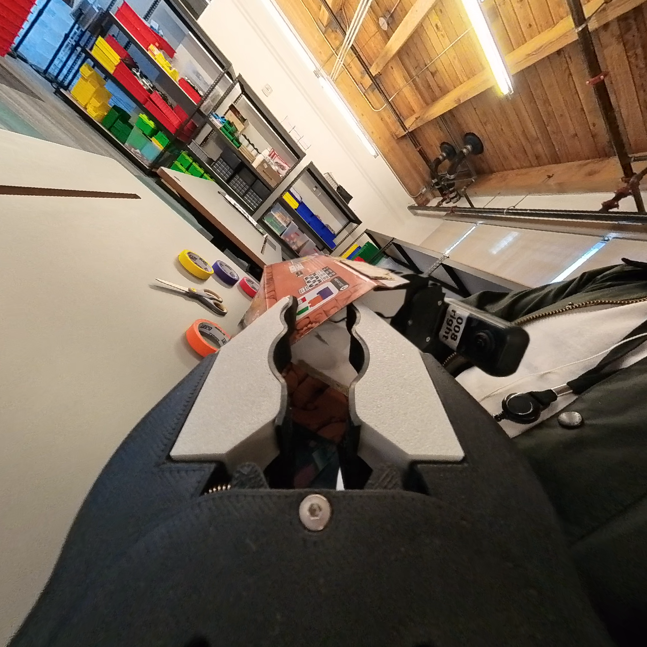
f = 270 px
[request] How far are the surface at (86, 608) and the surface at (569, 295) from each other? Use mm.
[reply] 520 millimetres
[request] How far is the surface at (388, 32) from the surface at (94, 621)? Use mm.
[reply] 5079 millimetres
[request] Estimate, in the real 3D scene, the distance from the surface at (438, 544) to the surface at (513, 382). Use mm.
[reply] 346 millimetres
[request] Which is closer to the camera if you compare the surface at (86, 608) and the surface at (513, 382)?
[reply] the surface at (86, 608)
[request] More than 3000 millimetres between the camera and the surface at (275, 53)?
[reply] yep
[request] How far is the surface at (569, 295) from me, looking through this camera? Use mm.
[reply] 384 millimetres
[request] In this picture, how far from the camera is the surface at (94, 621)? Use mm.
[reply] 39 millimetres
